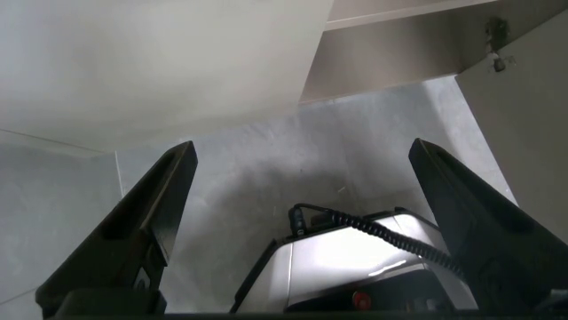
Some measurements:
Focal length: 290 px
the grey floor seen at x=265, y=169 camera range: 71 cm
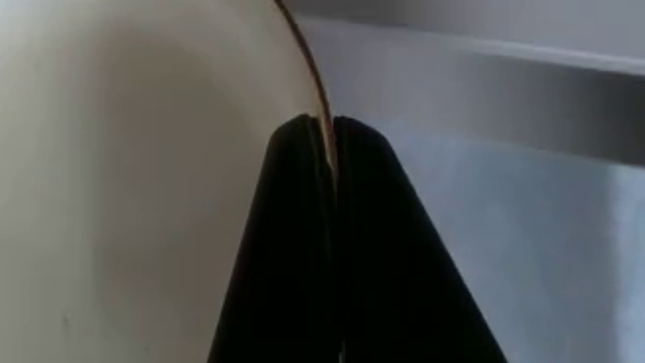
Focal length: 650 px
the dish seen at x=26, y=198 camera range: 16 cm
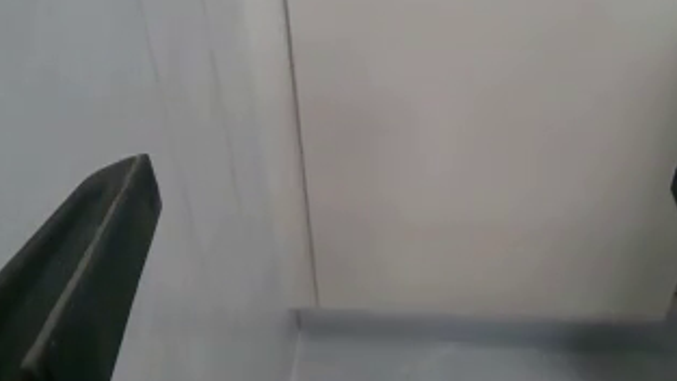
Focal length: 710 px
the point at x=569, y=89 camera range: 61 cm
